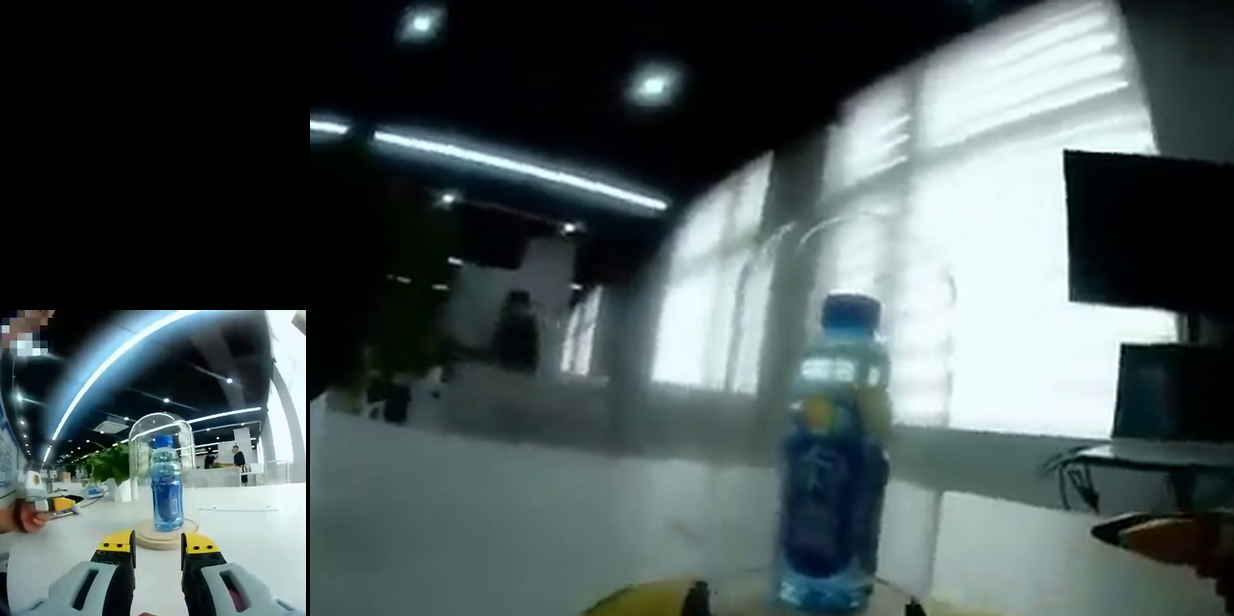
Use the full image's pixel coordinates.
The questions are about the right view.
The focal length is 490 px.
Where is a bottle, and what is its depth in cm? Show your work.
Location: (835, 457)
Edges: (784, 451), (888, 457)
Size in the image = √((888 - 784)² + (457 - 451)²) = 104 px
True size ≈ 6.6 cm
Depth = focal length · true size / size in the image = 490 · 6.6 / 104 = 31.1 cm
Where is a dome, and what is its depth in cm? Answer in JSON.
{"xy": [865, 333], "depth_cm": 31.9}
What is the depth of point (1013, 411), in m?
1.537
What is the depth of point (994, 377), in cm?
161.8
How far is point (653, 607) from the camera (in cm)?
9.7
